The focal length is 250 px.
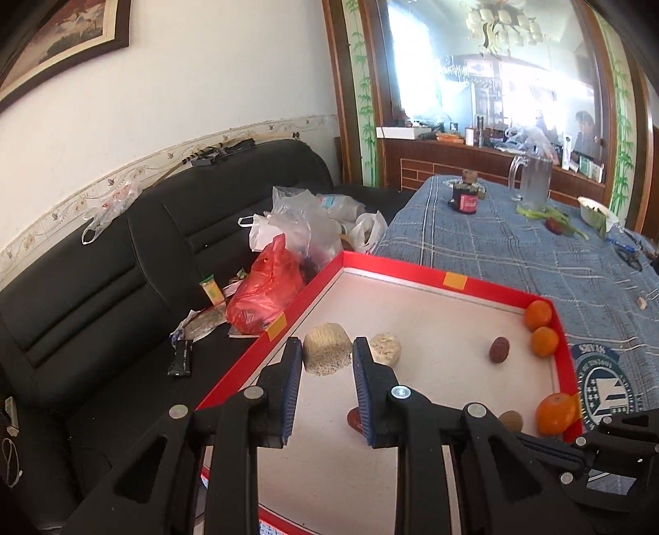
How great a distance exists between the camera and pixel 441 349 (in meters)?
0.20

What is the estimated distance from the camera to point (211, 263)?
0.85m

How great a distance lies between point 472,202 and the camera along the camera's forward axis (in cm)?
44.4

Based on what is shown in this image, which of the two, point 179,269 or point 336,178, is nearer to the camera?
point 179,269

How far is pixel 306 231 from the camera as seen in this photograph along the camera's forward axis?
72.4 cm

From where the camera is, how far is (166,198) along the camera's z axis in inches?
29.37

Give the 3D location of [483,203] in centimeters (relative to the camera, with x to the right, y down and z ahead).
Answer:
(37.2, -17.9, 50.2)

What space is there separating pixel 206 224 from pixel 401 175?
0.98 meters

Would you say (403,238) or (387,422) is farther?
(403,238)

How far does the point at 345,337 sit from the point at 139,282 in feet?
2.77

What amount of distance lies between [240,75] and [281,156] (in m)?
0.54

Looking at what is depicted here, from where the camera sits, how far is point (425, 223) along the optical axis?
0.41 metres

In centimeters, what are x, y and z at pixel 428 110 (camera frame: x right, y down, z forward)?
(56.5, -93.8, 110.6)

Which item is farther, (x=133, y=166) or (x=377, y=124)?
(x=377, y=124)

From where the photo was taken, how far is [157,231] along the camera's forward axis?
2.362 ft

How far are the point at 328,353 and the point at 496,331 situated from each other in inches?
7.39

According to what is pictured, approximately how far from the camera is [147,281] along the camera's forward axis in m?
0.70

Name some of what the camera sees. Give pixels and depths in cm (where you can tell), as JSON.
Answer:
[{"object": "red fruit", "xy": [552, 225]}, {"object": "beige fruit chunk", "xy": [328, 349], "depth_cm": 11.9}, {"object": "red tray", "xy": [412, 275], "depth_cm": 27.0}, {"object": "blue tablecloth", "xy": [536, 255], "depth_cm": 31.1}]
